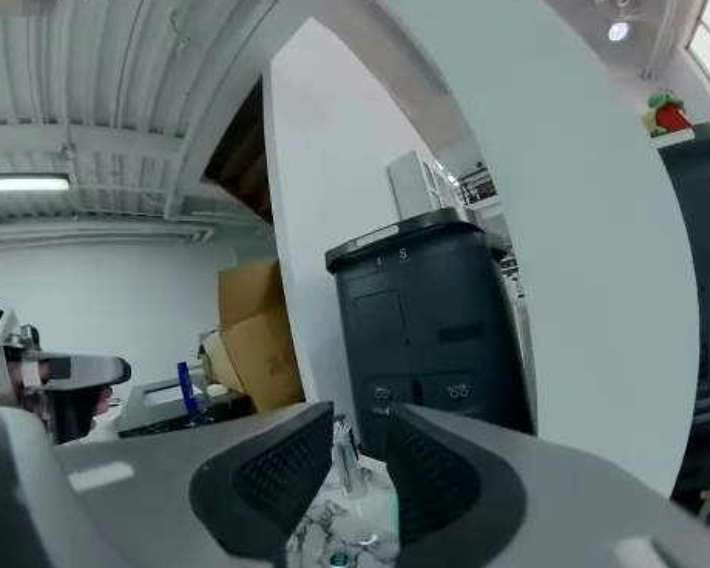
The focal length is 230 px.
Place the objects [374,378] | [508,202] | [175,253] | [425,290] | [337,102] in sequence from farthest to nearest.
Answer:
[175,253] → [337,102] → [374,378] → [425,290] → [508,202]

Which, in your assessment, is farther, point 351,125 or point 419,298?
point 351,125

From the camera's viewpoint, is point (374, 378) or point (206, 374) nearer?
point (374, 378)

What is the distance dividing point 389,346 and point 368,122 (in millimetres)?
1862

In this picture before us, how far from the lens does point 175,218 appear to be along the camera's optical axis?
7.849ft

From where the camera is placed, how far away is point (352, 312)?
75.0 centimetres

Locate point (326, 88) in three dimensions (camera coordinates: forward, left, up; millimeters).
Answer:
(1401, 207, 1403)

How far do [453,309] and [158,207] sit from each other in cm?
345.2

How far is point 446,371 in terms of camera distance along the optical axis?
579 mm

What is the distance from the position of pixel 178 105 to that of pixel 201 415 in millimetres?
2144

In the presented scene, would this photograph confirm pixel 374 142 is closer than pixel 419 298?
No

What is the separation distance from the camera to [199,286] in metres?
2.962

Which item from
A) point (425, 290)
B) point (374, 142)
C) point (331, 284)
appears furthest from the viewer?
point (374, 142)

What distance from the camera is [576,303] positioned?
206mm

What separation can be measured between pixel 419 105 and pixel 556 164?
19.577 ft

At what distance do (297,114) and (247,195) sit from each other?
150.1 centimetres

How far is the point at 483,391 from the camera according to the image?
53.1 cm

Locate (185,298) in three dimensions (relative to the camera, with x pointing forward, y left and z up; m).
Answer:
(2.778, 2.293, -0.185)

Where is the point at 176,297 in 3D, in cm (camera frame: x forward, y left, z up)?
(269.0, 238.0, -16.0)

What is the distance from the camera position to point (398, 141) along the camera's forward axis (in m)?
2.124

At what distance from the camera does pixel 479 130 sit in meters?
0.265

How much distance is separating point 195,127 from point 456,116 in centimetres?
557.3

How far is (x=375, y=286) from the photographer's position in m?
0.699
